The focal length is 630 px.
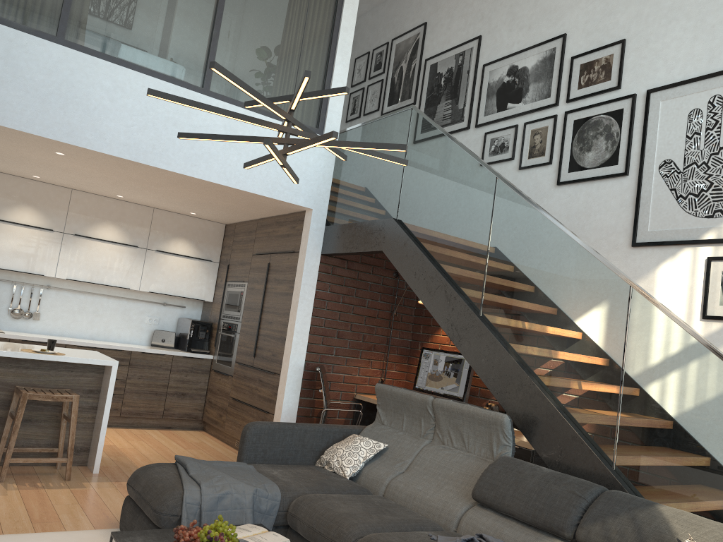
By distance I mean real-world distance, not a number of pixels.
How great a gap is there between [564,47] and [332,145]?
3596 millimetres

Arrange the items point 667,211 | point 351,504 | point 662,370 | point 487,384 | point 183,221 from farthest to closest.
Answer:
point 183,221 → point 667,211 → point 487,384 → point 351,504 → point 662,370

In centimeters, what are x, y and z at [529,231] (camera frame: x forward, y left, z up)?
(387, -104, 25)

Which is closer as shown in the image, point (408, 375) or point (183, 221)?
point (408, 375)

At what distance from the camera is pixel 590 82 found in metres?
5.12

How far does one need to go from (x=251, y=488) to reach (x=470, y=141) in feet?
13.6

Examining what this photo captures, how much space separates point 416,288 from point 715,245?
199cm

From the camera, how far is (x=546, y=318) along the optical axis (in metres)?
3.64

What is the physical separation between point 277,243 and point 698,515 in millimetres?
4433

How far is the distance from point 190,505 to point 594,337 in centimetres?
227

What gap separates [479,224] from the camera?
4.24 metres

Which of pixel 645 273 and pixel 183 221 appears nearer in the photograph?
pixel 645 273

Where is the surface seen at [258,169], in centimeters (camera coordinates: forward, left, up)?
(548, 91, 89)

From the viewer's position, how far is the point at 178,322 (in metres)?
7.44

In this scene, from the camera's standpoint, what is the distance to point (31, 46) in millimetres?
4493

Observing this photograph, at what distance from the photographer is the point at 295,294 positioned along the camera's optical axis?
227 inches

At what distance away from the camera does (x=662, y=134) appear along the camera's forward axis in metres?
4.50

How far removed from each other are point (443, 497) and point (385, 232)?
223cm

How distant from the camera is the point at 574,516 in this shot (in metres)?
2.84

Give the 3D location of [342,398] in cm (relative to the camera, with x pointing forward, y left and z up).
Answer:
(597, 18, -121)

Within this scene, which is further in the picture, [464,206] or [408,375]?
[408,375]

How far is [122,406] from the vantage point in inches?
259

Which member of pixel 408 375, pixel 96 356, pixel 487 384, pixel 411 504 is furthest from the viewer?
pixel 408 375
